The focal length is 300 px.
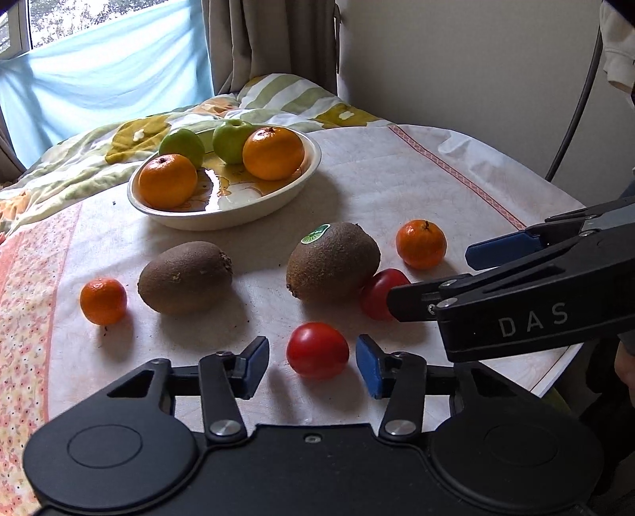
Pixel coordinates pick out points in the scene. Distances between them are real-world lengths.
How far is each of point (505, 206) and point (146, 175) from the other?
0.383 meters

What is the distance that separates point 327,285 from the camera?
177mm

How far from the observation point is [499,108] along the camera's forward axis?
62.6 cm

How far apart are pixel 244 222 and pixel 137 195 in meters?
0.114

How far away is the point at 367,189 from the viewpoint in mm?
293

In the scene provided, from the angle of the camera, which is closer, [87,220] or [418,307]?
[418,307]

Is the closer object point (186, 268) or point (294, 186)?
point (186, 268)

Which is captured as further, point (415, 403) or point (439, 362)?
point (439, 362)

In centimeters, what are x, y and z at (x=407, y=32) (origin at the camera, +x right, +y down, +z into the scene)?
(34.4, -88.9, 77.0)

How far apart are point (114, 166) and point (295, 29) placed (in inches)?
40.21

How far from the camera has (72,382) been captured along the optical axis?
5.76 inches

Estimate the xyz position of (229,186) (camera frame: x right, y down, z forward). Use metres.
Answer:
(-0.086, -0.091, 0.285)

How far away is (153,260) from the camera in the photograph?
179mm

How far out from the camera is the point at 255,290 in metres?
0.206

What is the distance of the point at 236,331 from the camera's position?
0.183 meters

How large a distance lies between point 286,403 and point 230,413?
9.2 centimetres

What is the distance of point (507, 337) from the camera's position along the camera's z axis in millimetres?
75
